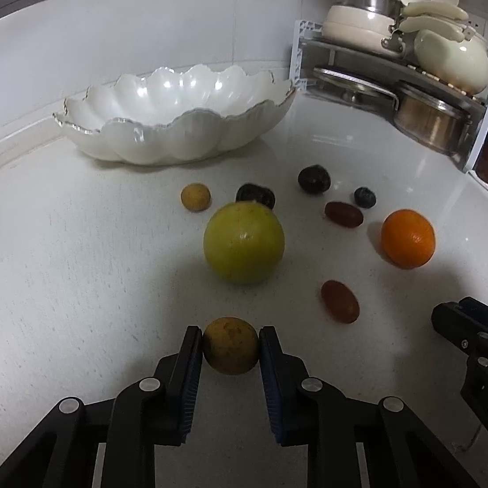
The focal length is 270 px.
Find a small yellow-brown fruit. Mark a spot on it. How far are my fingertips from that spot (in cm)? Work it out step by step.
Where the fingertips would meet: pixel (229, 335), depth ≈ 13.1 cm
Small yellow-brown fruit: pixel (231, 352), depth ≈ 10.7 cm
Forward = object depth − fingertip depth = 10.7 − 13.1 = -2.4 cm
Right of the fingertips ≈ 0.1 cm
Down from the fingertips ≈ 0.1 cm
Distance = √(forward² + right² + down²) = √((-2.4)² + 0.1² + 0.1²) = 2.4 cm
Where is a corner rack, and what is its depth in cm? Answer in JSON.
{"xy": [401, 75], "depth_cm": 42.7}
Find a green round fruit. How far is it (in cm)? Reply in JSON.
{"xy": [243, 243], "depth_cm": 14.3}
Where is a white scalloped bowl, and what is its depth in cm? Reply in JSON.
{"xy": [180, 145], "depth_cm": 21.1}
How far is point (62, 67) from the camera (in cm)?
27.5
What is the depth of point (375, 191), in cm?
24.1
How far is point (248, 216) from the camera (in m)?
0.145
